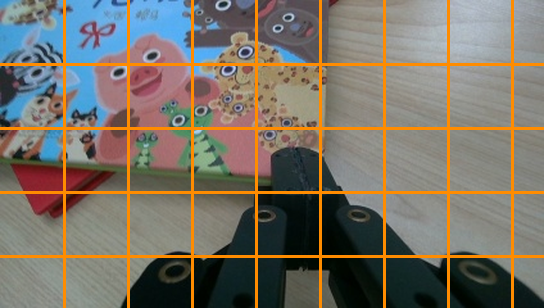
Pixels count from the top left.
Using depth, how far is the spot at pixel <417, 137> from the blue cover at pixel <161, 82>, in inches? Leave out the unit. 5
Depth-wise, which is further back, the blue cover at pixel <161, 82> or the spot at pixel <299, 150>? blue cover at pixel <161, 82>
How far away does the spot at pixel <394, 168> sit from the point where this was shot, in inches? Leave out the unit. 5
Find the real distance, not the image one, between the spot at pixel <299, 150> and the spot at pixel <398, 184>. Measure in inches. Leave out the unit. 2
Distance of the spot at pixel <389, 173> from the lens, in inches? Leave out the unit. 5
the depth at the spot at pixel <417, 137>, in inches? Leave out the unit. 5
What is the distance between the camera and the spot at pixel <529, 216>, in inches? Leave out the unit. 4
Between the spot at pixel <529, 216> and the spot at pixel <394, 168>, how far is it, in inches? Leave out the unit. 2
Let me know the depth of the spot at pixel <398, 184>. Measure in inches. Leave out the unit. 5
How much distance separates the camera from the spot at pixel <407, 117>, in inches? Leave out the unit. 5
